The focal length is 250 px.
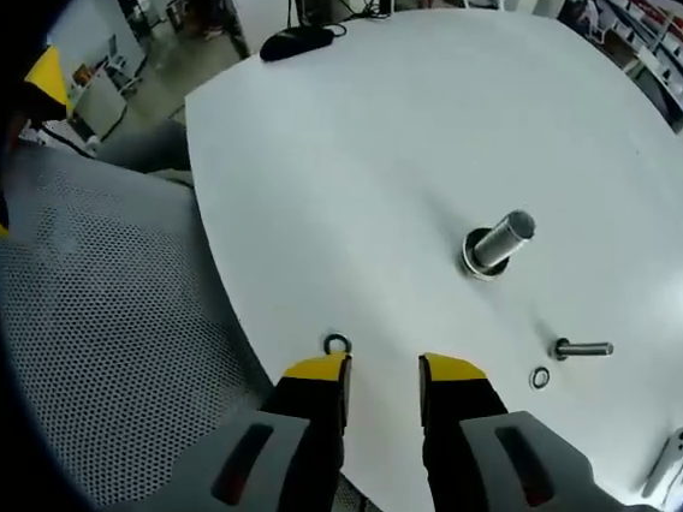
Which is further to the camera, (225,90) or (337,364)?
(225,90)

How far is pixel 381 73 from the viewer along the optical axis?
0.817ft

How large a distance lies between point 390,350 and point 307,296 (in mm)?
69

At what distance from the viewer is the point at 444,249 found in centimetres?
17.8

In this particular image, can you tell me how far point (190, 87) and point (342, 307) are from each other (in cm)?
256.5

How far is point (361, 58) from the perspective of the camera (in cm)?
26.6

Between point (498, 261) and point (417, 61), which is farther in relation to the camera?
point (417, 61)

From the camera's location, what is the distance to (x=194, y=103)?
0.285 meters

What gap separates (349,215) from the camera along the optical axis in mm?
195

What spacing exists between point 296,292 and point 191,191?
16.6 cm

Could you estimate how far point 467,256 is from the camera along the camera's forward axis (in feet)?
0.512

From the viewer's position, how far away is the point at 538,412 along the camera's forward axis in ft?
0.416

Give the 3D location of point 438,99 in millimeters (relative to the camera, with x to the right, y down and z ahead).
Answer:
(102, -173, 227)

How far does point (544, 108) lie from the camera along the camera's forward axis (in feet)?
0.696

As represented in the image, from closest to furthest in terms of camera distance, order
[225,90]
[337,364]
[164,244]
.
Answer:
[337,364] < [164,244] < [225,90]

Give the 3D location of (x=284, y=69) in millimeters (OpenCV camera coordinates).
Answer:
(-89, -255, 277)

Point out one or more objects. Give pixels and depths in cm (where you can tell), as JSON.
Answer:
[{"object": "small dark ring washer", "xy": [337, 344]}, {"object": "silvery washer", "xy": [539, 377], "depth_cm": 13.6}, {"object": "round white table", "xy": [367, 136], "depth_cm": 21.8}, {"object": "thick steel stud", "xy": [499, 244], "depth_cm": 12.3}, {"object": "thin threaded stud", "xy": [583, 349]}]

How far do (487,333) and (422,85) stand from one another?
0.879ft
